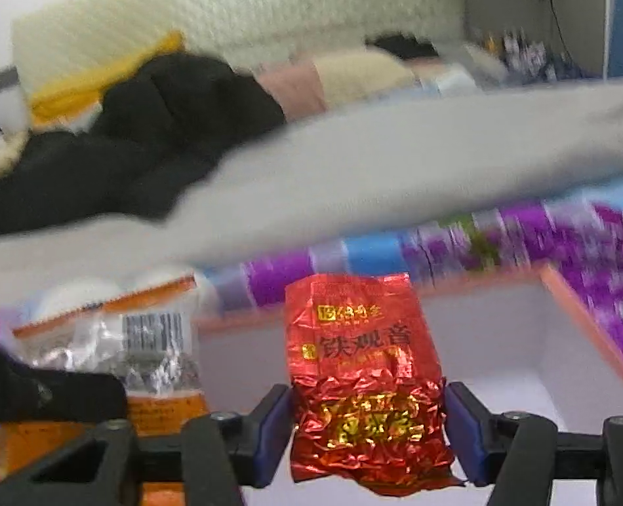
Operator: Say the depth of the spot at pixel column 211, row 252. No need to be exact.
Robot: 24 inches
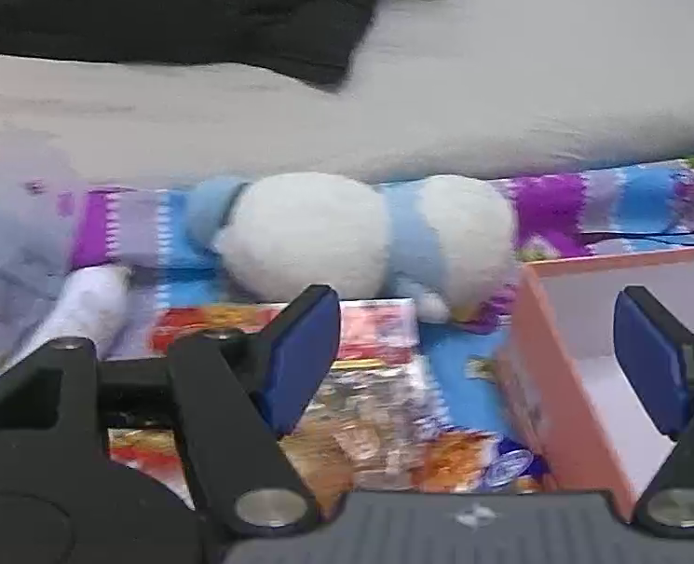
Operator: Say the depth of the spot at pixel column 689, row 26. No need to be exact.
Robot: 36 inches
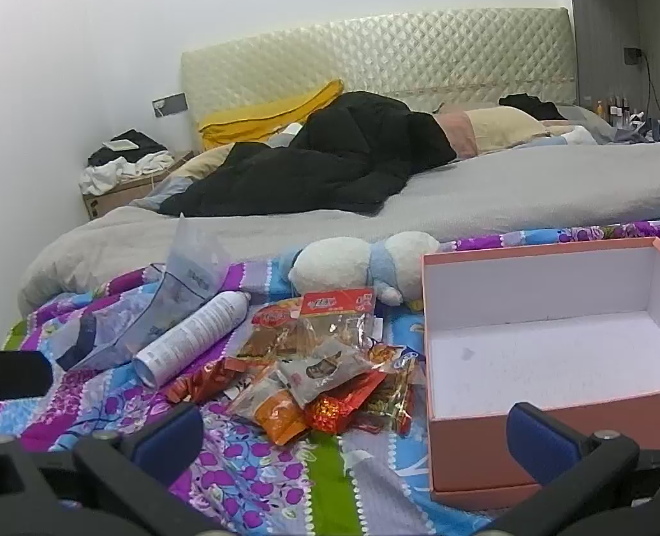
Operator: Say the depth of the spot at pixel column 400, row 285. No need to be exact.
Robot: 26 inches
